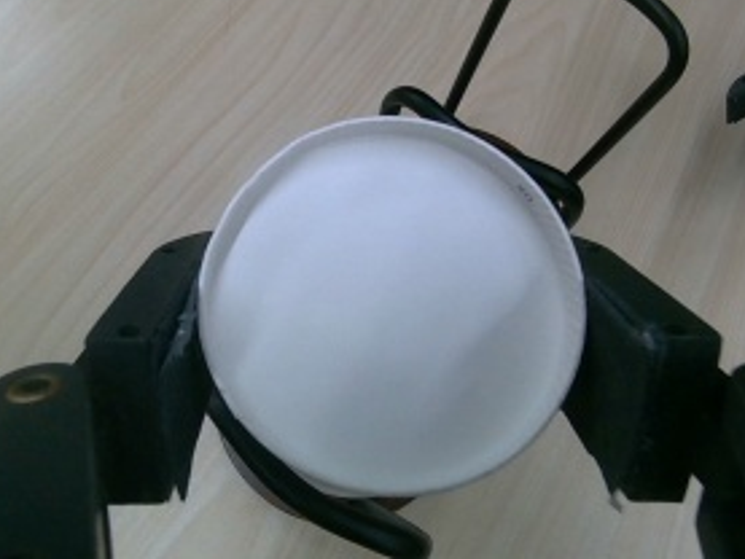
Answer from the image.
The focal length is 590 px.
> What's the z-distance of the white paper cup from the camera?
8.1 centimetres
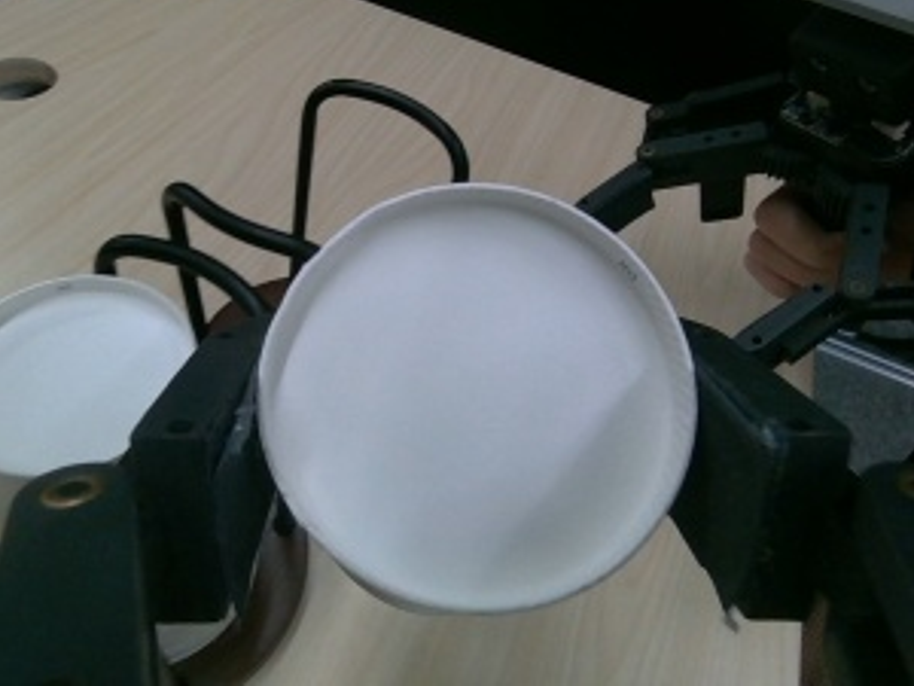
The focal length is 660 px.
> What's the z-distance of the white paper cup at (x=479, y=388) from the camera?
8.2 centimetres
